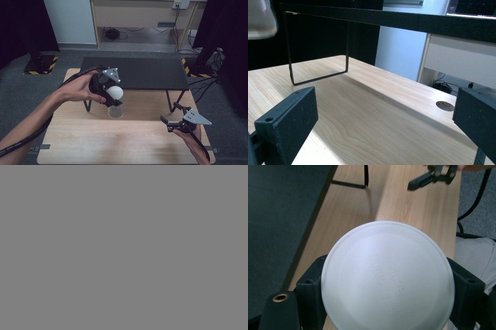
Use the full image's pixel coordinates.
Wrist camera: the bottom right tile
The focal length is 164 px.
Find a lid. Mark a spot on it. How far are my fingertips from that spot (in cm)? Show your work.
Where the fingertips would meet: pixel (377, 265), depth ≈ 11.4 cm
Lid: pixel (389, 282), depth ≈ 7.9 cm
Forward = object depth - fingertip depth = 7.9 - 11.4 = -3.5 cm
Right of the fingertips ≈ 0.2 cm
Down from the fingertips ≈ 0.6 cm
Distance = √(forward² + right² + down²) = √((-3.5)² + 0.2² + 0.6²) = 3.6 cm
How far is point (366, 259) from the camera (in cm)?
8.0
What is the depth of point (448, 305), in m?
0.07
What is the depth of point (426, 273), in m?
0.08
